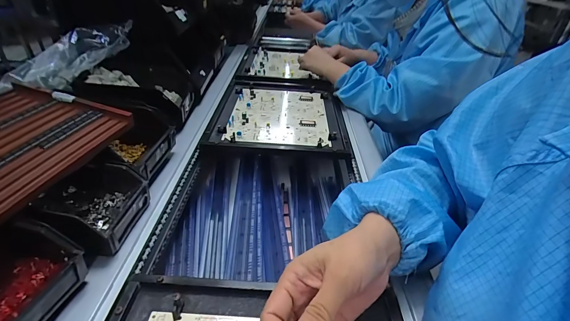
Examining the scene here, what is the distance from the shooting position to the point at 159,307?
0.968 feet

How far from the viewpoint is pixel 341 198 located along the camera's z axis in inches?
13.25

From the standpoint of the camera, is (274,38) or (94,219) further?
(274,38)

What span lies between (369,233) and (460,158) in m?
0.121

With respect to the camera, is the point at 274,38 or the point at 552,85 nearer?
the point at 552,85

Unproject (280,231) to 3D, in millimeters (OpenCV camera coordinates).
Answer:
(-7, 115, 482)

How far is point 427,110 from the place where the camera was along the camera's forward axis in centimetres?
65.0

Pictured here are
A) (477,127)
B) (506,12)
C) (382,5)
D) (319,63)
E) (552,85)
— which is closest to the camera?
(552,85)

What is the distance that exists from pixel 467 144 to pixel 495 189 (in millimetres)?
97

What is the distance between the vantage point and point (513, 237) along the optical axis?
0.205 meters

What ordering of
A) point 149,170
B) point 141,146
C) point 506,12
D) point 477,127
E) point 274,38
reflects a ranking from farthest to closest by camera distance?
point 274,38
point 506,12
point 141,146
point 149,170
point 477,127

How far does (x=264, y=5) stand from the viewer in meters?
1.716

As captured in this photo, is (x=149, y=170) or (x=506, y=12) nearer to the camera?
(x=149, y=170)

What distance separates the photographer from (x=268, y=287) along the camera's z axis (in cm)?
30.7

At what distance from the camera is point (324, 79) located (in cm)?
88.2

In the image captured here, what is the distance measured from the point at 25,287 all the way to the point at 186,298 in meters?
0.148

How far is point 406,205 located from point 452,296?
0.081 m

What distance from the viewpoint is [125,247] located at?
13.30 inches

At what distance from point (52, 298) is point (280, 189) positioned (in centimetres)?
38.5

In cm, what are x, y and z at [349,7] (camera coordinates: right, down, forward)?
(26.2, -62.4, 122.1)

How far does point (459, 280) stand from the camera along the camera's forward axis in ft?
0.733

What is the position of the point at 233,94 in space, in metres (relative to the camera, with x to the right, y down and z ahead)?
(-0.128, -0.166, 0.751)

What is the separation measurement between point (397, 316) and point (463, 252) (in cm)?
11.7
